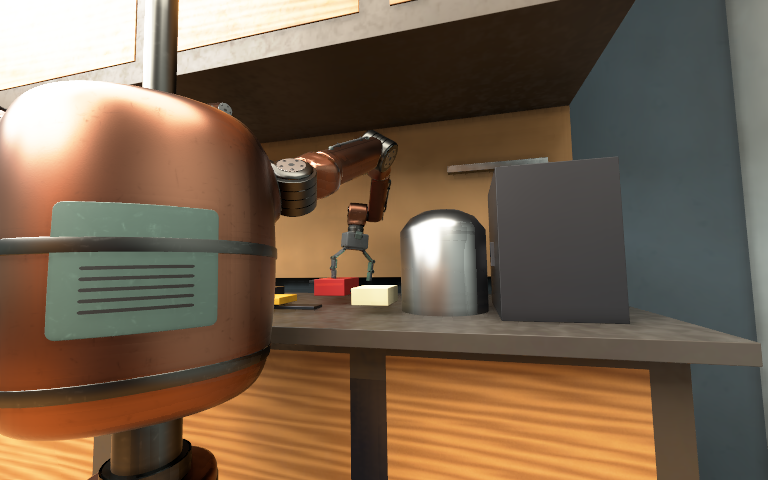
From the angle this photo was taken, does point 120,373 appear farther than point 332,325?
No

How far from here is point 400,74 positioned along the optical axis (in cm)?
112.0

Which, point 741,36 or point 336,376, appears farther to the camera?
point 741,36

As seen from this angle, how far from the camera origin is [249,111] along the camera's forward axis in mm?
1369

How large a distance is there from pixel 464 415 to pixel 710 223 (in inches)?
50.78

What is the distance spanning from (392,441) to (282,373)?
0.33 meters

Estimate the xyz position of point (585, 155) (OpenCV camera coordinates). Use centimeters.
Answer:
(85.8, -36.0, 141.2)

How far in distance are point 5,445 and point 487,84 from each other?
2.08 m

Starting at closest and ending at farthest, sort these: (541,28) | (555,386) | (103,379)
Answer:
(103,379), (555,386), (541,28)

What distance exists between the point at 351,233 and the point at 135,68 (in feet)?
3.09

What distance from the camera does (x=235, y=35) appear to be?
104.6cm

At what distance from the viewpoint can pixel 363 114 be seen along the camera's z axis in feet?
4.65

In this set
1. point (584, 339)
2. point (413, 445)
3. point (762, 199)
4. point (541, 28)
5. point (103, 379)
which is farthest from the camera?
point (762, 199)

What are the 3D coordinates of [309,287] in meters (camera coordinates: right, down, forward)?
(-0.381, 0.243, 1.696)

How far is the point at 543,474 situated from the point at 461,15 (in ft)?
3.66

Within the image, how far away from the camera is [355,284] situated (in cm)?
130.8

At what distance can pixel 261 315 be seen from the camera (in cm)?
54.9

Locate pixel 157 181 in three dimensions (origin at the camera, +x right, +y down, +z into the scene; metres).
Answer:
(-0.302, -0.078, 0.443)

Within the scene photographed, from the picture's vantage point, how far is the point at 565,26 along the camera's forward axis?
2.966ft

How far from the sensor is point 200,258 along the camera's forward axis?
1.506ft

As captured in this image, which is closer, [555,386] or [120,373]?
[120,373]

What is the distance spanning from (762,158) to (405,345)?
1.48 metres

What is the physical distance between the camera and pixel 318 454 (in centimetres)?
84.4
